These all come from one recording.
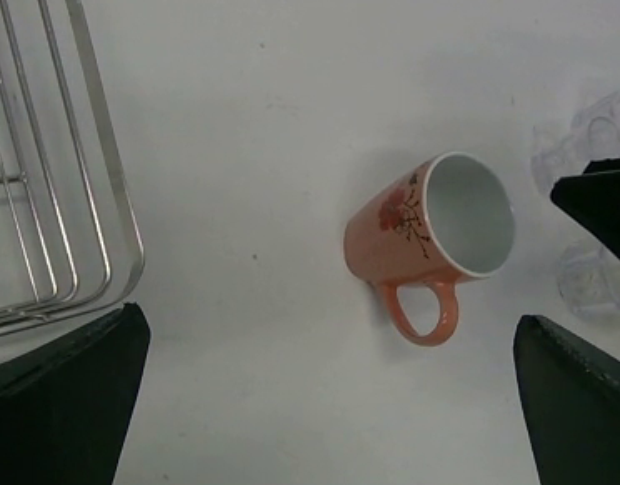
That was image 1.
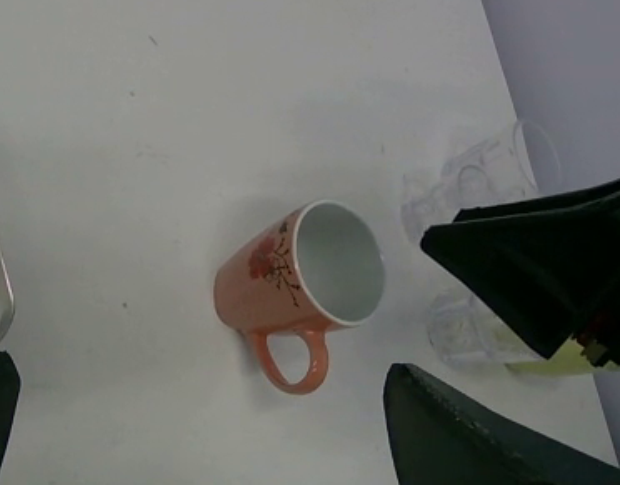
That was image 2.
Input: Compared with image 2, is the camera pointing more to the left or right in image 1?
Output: Left
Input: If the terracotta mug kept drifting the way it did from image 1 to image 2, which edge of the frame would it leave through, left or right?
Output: Left
